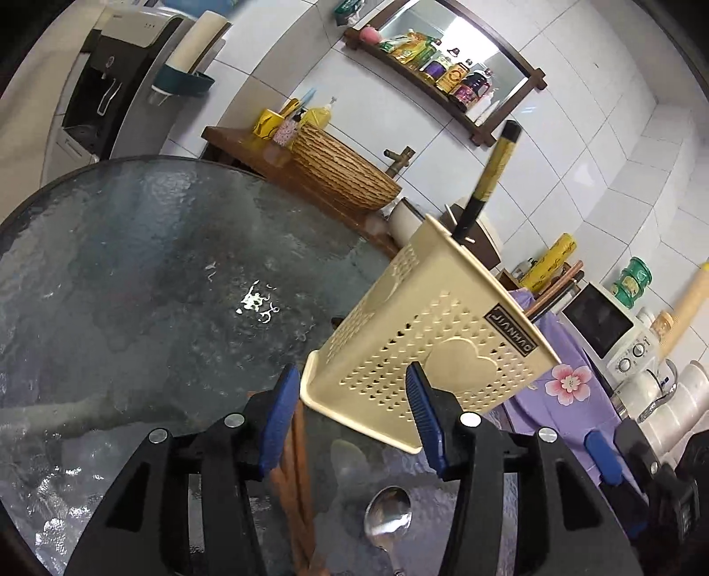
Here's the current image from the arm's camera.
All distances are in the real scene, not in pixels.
The distance separating the spot at pixel column 316, row 187 and the spot at pixel column 398, row 122 is roughly 553 mm.
Relative to the camera, the spot at pixel column 388, row 110 sits at a depth of 911 mm.
The distance from the camera to the spot at pixel column 398, row 122 is 934 mm.
